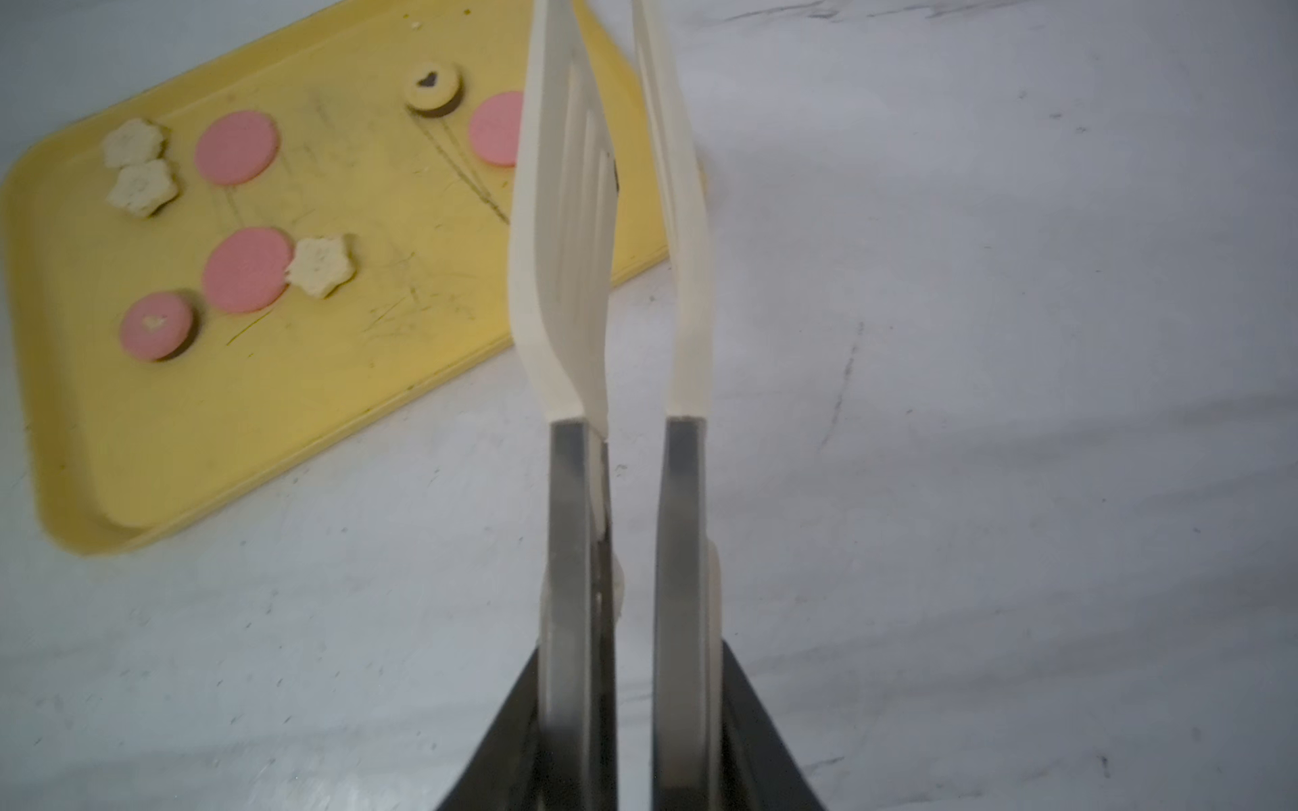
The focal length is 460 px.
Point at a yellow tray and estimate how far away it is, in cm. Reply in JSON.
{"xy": [164, 437], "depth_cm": 19.5}
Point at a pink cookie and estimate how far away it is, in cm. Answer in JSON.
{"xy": [245, 282], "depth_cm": 21.3}
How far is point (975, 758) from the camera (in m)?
0.15
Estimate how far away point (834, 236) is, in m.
0.21
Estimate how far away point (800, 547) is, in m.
0.17
